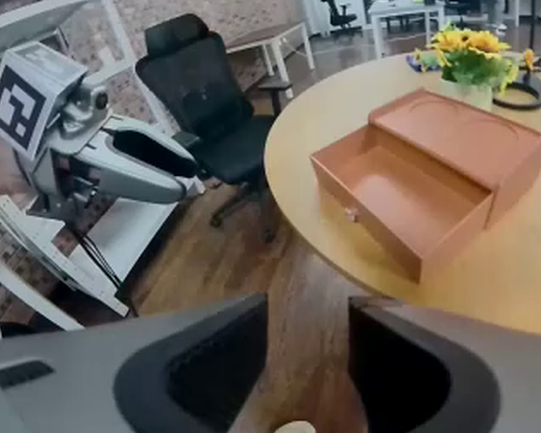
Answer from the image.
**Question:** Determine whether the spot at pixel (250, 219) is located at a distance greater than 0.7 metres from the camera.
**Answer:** Yes

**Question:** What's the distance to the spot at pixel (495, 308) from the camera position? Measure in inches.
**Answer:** That's 7.4 inches.

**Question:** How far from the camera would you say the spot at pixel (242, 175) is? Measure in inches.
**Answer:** Somewhere near 43.3 inches.

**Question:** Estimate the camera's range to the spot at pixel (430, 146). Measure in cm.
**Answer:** 27.3 centimetres from the camera.

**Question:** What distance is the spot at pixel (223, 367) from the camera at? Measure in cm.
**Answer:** Roughly 8.8 centimetres from the viewpoint.

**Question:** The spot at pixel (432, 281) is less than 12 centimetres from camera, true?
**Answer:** No

